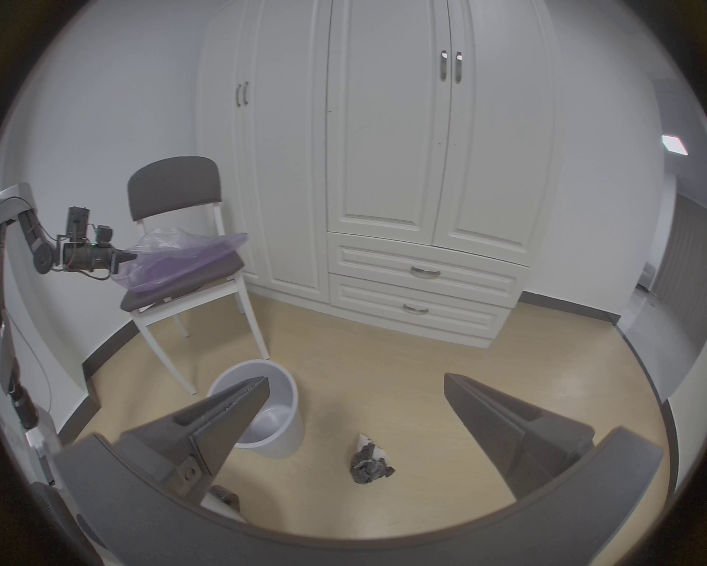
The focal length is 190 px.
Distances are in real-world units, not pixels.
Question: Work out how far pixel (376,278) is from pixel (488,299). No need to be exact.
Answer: Roughly 18 in

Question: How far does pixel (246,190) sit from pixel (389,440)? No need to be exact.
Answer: Roughly 44 in

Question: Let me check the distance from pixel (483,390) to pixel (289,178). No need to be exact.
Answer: Roughly 32 in

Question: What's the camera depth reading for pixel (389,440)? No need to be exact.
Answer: Roughly 19 in

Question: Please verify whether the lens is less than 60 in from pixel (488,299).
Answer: Yes

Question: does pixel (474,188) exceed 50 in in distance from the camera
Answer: No

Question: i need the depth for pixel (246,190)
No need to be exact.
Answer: Roughly 30 in

